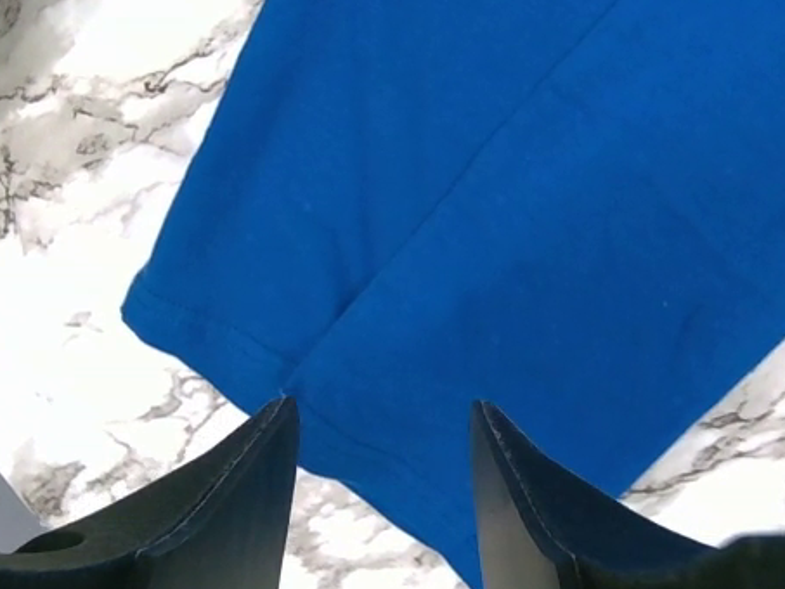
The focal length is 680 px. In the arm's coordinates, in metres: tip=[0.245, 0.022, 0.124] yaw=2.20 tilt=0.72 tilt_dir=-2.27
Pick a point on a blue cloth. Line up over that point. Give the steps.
Blue cloth: at (536, 161)
Going straight down, the gripper lands at: (453, 330)
Error right in the picture: about 0.028 m
Error up in the picture: about 0.060 m
Picture right, in the arm's axes = (cos(yaw), sin(yaw)) = (cos(2.20), sin(2.20)) = (-0.589, 0.808)
Picture up, in the arm's axes = (-sin(yaw), cos(yaw)) = (-0.808, -0.589)
Move = error right * picture right + error up * picture up = 0.028 * (-0.589, 0.808) + 0.060 * (-0.808, -0.589) = (-0.065, -0.013) m
Goal = tip + move = (0.245, 0.022) + (-0.065, -0.013) = (0.180, 0.009) m
Distance to move = sqrt((-0.065)^2 + (-0.013)^2) = 0.066 m
Lined up to begin with (within 0.02 m)? 0.066 >= 0.02, so no
